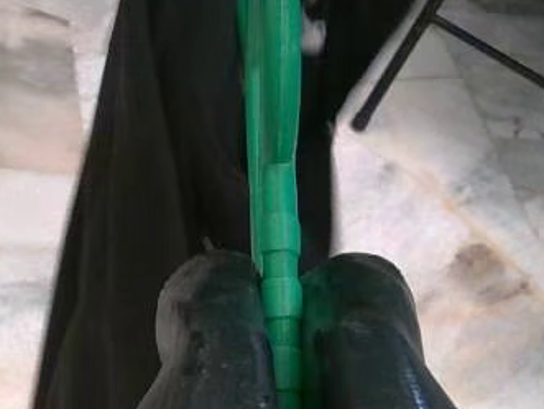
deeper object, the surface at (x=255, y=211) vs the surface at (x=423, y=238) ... the surface at (x=423, y=238)
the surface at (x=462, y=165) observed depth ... 102cm
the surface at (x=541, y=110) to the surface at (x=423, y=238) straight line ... 36cm
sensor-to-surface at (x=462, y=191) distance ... 99cm
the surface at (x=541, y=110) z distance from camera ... 112cm
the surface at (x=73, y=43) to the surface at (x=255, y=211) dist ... 96cm
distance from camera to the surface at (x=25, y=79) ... 92cm
